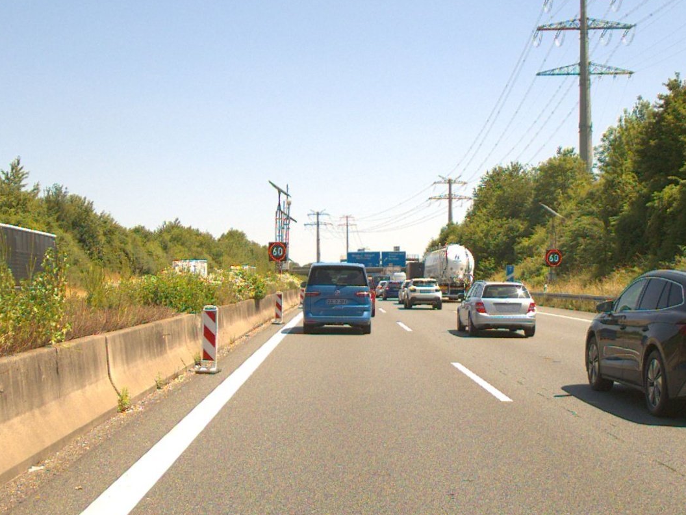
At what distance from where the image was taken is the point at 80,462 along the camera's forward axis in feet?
28.4

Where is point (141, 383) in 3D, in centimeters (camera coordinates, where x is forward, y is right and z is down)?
(1304, -250, 150)

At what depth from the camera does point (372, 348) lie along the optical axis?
22443 millimetres

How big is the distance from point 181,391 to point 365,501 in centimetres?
699

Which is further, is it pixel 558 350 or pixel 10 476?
pixel 558 350

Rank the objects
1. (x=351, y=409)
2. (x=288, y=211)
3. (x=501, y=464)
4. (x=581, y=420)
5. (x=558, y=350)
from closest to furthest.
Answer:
(x=501, y=464) → (x=581, y=420) → (x=351, y=409) → (x=558, y=350) → (x=288, y=211)

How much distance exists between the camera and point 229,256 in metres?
27.5

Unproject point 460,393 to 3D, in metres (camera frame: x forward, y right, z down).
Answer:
(13.96, 1.57, 1.72)

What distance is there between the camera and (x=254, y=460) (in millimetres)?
8696

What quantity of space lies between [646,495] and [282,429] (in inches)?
160

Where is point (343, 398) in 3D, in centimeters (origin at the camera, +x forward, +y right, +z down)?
(1318, 0, 169)

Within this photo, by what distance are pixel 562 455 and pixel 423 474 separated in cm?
162

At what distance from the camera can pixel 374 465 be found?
8568 mm

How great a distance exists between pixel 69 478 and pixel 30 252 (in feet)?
13.8

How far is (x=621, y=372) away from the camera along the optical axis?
1341 cm

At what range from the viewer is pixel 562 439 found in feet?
32.6

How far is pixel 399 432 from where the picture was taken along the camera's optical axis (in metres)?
10.4

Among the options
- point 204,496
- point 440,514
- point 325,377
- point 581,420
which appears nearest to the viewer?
point 440,514

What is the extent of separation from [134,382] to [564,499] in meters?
6.78

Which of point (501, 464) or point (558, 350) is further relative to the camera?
point (558, 350)

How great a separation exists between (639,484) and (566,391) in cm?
660

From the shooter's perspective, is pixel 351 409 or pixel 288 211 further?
pixel 288 211

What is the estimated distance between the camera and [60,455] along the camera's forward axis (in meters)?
8.82
